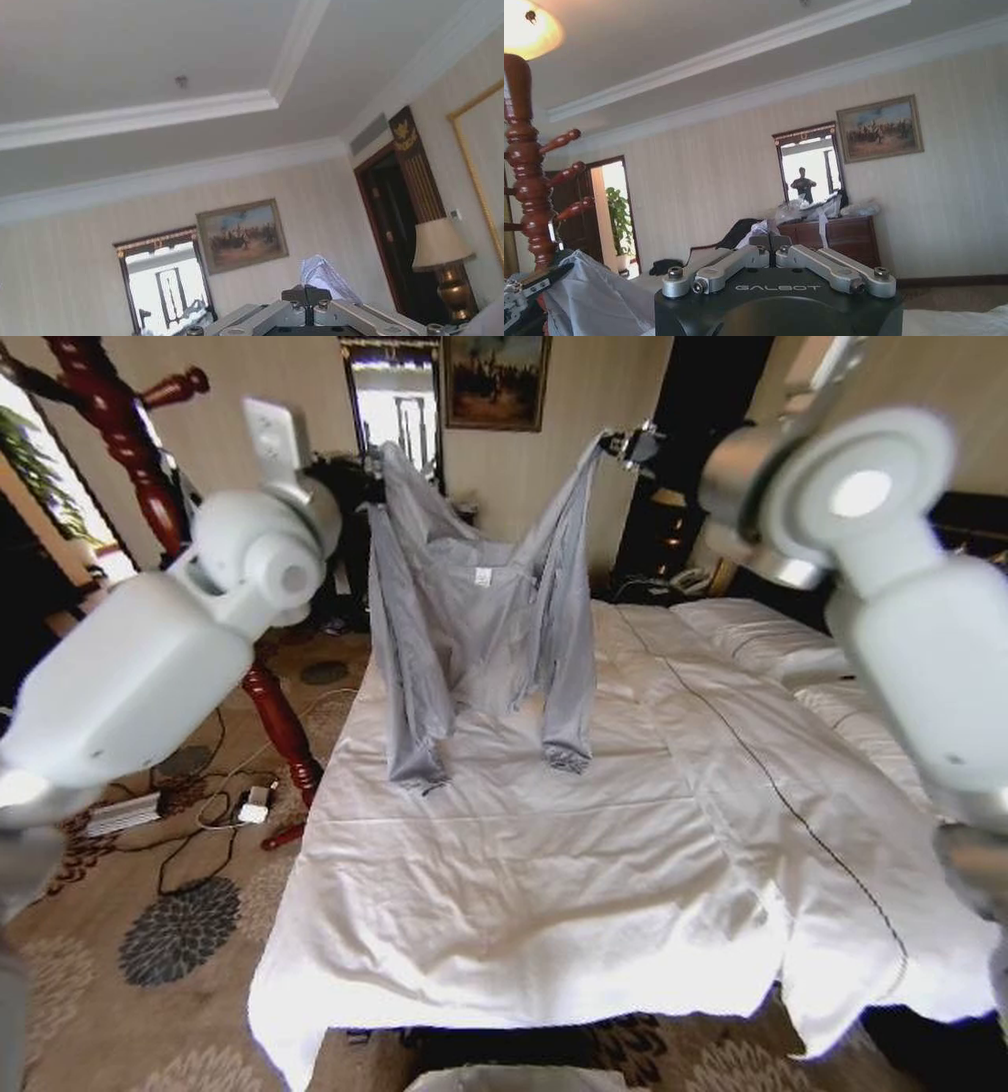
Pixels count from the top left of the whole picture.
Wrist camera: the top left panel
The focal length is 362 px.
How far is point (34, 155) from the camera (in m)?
2.51
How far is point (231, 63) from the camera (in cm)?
231.0
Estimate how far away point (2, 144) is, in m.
2.30
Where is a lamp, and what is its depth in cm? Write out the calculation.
Position in the image: (442, 250)
Opposite edges: (417, 224), (470, 298)
Apparent span = √((470 − 417)² + (298 − 224)²) = 91 px
Physical span ≈ 61.7 cm
Depth = focal length × physical span / apparent span = 362 × 61.7 / 91 = 245.4 cm
